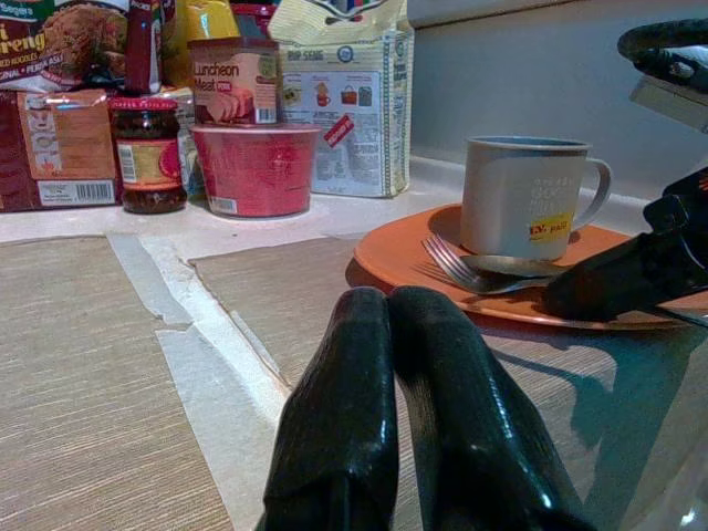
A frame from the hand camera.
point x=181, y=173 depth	17 inches
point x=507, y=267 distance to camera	11 inches
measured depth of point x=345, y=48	17 inches
